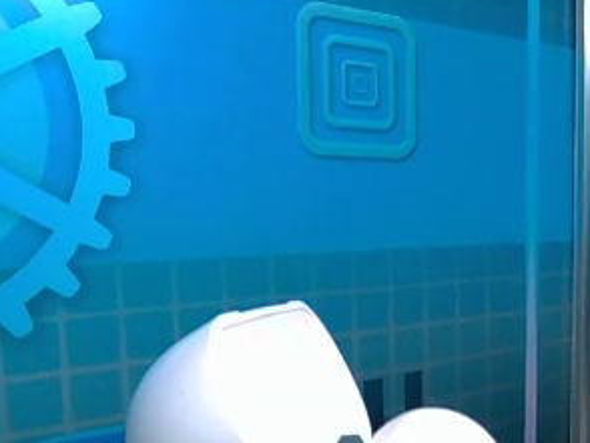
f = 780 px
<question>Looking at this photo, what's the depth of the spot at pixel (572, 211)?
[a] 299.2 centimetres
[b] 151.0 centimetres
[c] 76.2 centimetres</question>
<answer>c</answer>
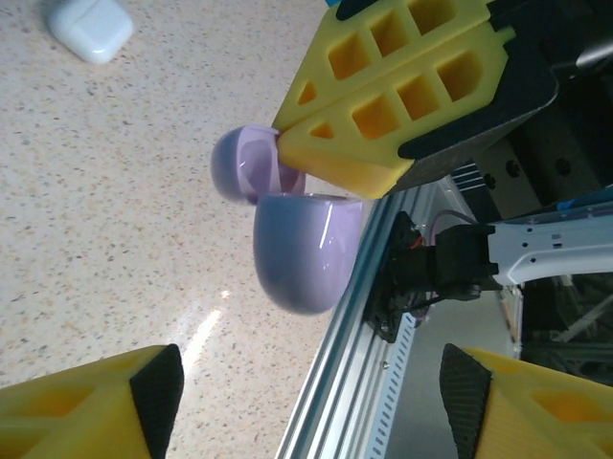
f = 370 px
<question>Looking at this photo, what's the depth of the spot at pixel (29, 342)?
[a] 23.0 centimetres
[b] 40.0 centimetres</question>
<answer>a</answer>
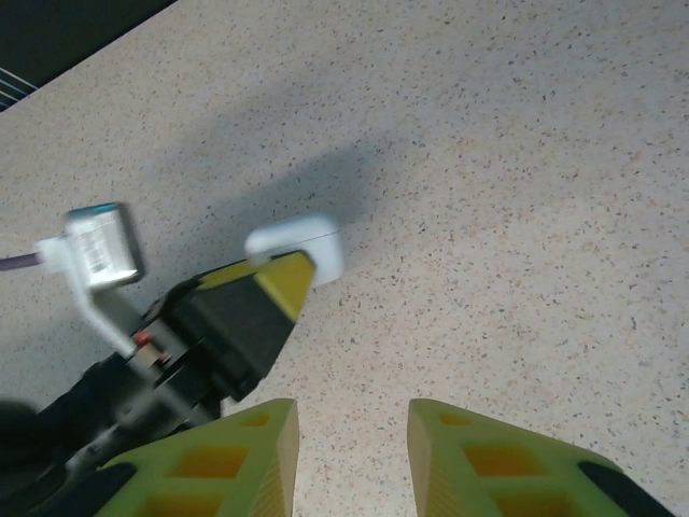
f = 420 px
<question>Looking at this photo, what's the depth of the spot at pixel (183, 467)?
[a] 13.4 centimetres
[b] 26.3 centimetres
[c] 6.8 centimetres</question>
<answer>c</answer>
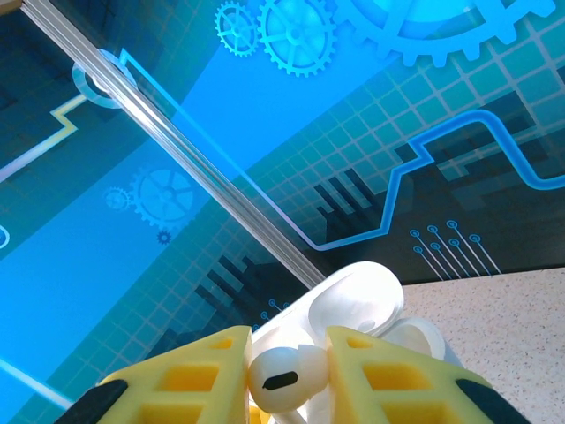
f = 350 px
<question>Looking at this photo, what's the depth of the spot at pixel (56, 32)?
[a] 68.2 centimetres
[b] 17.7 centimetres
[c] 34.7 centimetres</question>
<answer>a</answer>
